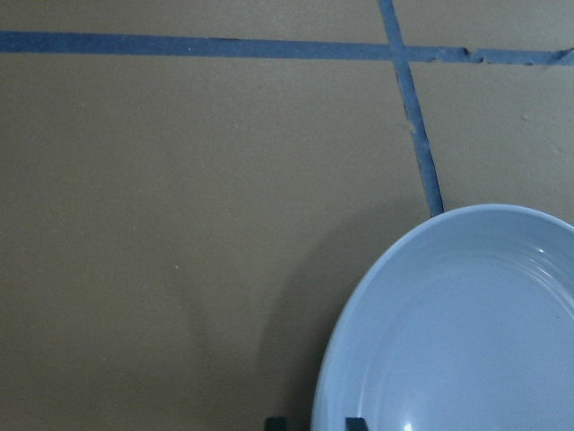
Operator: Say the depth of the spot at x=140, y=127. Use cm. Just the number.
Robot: 20.0
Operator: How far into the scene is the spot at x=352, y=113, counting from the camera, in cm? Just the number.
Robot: 23.8
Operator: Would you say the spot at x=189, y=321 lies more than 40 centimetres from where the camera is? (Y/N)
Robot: N
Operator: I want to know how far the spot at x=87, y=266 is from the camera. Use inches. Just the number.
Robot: 7.0
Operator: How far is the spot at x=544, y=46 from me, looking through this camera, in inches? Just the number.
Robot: 11.8
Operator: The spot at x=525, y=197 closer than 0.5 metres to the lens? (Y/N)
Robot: Y
